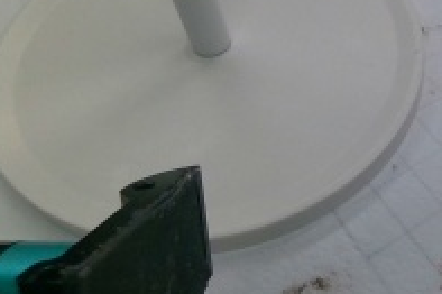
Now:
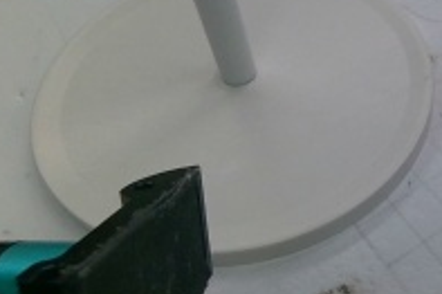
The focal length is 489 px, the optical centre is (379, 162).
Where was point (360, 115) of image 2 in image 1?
[342, 92]
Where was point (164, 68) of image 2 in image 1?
[130, 36]
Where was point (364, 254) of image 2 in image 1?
[342, 245]
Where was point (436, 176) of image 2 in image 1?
[423, 159]
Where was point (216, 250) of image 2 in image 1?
hidden
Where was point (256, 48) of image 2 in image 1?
[232, 15]
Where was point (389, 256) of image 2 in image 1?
[369, 248]
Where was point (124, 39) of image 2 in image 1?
[87, 3]
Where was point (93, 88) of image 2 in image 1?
[51, 57]
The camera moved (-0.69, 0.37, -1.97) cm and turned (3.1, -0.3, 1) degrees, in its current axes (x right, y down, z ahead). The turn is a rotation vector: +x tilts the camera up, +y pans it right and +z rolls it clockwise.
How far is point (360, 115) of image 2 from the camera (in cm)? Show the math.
Match in image 1: (342, 92)
Lens distortion: small
Corrected for the turn = (342, 92) rotated by (-3.1, 0.3, -1) degrees = (344, 119)
Shift in x = 344 - 360 = -16 px
Pixels from centre = 344 - 379 = -35 px
Depth = (focal length * move right - pixels from centre * move ahead) / shift = (489 * (-0.69) - (-35) * (-1.97)) / (-16) = (-337.41 - 68.95) / (-16) = -406.36 / (-16) = 25.4 cm
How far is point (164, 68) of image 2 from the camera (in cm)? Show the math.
Match in image 1: (130, 36)
Lens distortion: small
Corrected for the turn = (130, 36) rotated by (-3.1, 0.3, -1) degrees = (134, 68)
Shift in x = 134 - 164 = -30 px
Pixels from centre = 134 - 379 = -245 px
Depth = (focal length * move right - pixels from centre * move ahead) / shift = (489 * (-0.69) - (-245) * (-1.97)) / (-30) = (-337.41 - 482.65) / (-30) = -820.06 / (-30) = 27.3 cm
